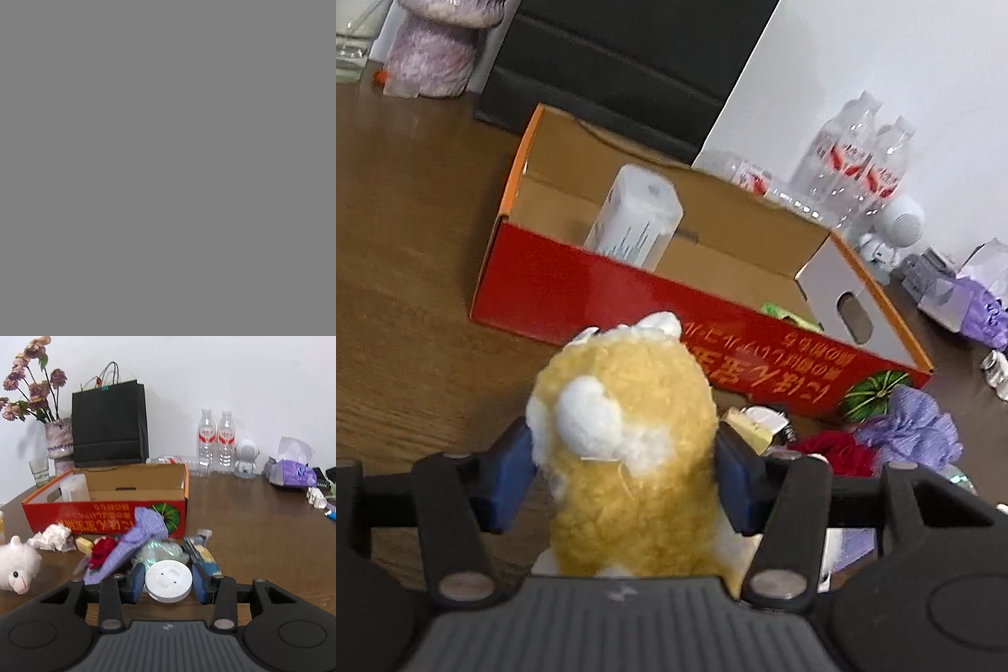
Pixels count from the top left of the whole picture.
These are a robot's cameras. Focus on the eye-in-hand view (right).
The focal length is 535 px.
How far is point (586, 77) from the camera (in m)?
0.554
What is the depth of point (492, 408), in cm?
26.2
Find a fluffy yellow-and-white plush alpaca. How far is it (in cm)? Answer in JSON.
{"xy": [628, 457], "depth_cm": 12.1}
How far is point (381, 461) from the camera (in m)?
0.208
